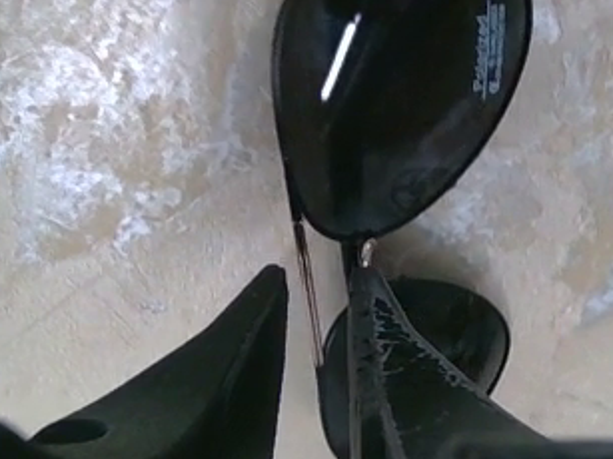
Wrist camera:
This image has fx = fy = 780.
**Question:** What's the distance to the surface at <80, 378> from the camera position? Use millimeters.
**Answer:** 204

**Question:** Check: the surface at <558, 248> nearer than 100mm to camera? Answer yes or no.
**Answer:** No.

**Question:** Checking: how far is the surface at <556, 126> from my camera right now? Use millimeters.
**Answer:** 170

**Question:** Need the farther of the surface at <362, 60> and the surface at <518, 410> from the camera.
**Answer:** surface at <518, 410>

**Question:** The surface at <230, 144>: more than 89mm from the lens or not? Answer yes or no.
**Answer:** Yes.

**Question:** Please estimate how far the surface at <558, 248> lies from the surface at <518, 410>. Use millimeters.
**Answer:** 56

**Question:** Depth estimate for the surface at <290, 256>, please. Use millimeters.
**Answer:** 186

**Question:** What distance is there between the surface at <230, 144> and the surface at <362, 60>? Use millimeters.
**Answer:** 45

